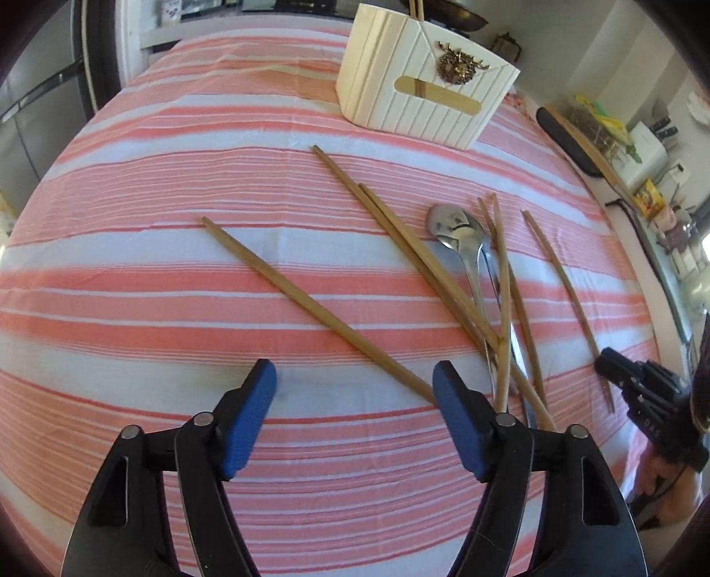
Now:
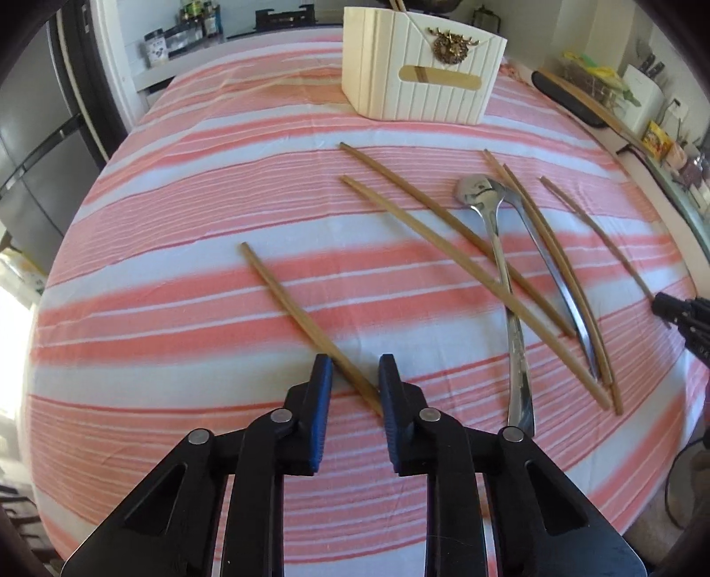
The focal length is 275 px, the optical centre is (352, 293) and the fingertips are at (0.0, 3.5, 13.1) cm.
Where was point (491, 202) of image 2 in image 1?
[466, 240]
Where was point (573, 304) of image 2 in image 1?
[521, 360]
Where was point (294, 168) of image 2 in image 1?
[259, 166]
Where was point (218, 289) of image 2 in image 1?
[155, 286]
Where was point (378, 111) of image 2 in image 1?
[364, 118]
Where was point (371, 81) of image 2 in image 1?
[364, 85]
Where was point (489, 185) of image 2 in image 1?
[466, 220]
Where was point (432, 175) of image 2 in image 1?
[404, 198]
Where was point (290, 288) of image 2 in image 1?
[224, 299]
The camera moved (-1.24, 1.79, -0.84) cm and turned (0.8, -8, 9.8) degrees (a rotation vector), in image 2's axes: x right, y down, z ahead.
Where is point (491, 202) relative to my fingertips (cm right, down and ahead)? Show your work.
Same point in image 1: (466, 240)
Lens distortion: too large to triangulate
Estimated depth ≈ 17.6 cm
Right of the camera ≈ 10.3 cm
Down from the camera ≈ -6.7 cm
From the fingertips = (right, down, depth) − fingertips = (10.3, -6.7, 17.6) − (0.0, 3.5, 13.1) = (10.3, -10.2, 4.5) cm
Between the fingers? no
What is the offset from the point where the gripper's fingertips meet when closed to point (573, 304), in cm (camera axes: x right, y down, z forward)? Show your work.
Same point in image 1: (521, 360)
Lens distortion: too large to triangulate
Estimated depth ≈ 14.8 cm
Right of the camera ≈ 15.7 cm
Down from the camera ≈ 0.8 cm
From the fingertips = (right, down, depth) − fingertips = (15.7, 0.8, 14.8) − (0.0, 3.5, 13.1) = (15.7, -2.7, 1.7) cm
Between the fingers? no
